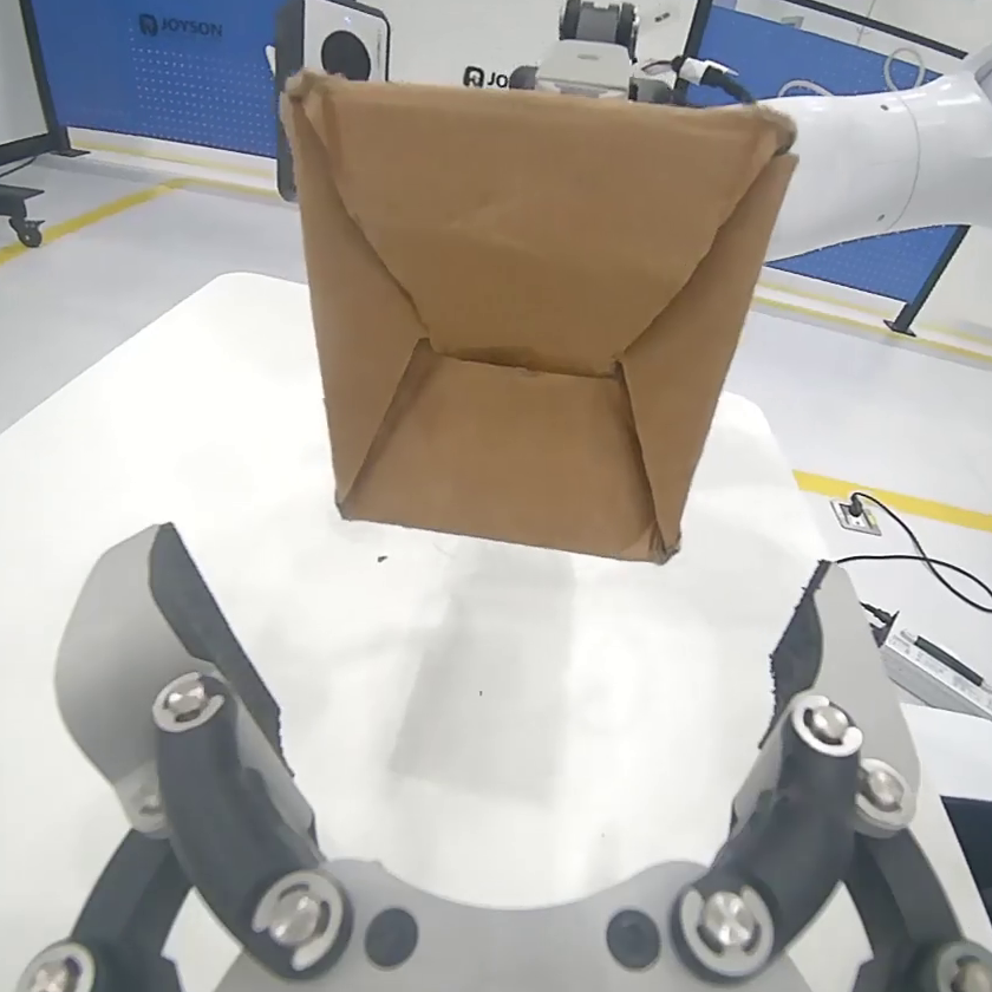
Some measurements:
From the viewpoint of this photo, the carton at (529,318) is 103 mm away.
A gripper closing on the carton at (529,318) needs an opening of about 79 mm.
